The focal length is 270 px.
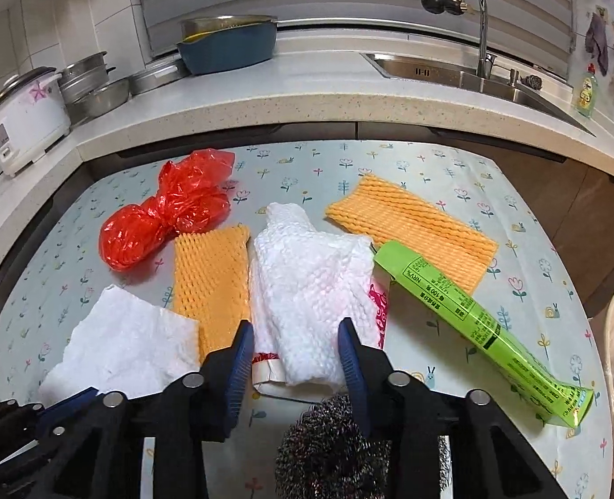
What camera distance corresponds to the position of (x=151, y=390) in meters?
0.140

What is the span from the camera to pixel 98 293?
20.3cm

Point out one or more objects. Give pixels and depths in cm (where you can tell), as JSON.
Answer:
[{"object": "red plastic bag", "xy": [166, 214], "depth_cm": 22.2}, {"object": "green box", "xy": [478, 321], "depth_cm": 11.3}, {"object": "white foam-net wrap", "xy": [309, 290]}, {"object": "rice cooker", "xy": [23, 116]}, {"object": "blue basin", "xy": [228, 45], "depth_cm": 49.8}, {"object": "steel scourer", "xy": [331, 455], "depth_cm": 8.5}]

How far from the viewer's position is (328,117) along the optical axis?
13.32 inches

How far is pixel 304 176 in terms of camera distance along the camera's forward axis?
29.6 centimetres

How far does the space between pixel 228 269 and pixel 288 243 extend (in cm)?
5.3

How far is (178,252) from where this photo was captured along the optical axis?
0.208 m

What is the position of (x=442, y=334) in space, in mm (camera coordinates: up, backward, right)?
(-54, -157, 88)

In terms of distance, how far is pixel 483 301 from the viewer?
0.557ft

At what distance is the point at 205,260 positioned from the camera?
7.80 inches

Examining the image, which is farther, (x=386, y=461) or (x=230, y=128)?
(x=230, y=128)

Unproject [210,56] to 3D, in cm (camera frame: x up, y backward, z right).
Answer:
(46.7, -51.7, -22.5)

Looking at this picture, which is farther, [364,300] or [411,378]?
[364,300]

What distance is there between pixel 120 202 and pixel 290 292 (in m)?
0.318

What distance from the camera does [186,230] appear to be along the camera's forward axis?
0.224 meters

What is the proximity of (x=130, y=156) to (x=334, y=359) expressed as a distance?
0.465 meters

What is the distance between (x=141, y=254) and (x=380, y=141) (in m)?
0.318
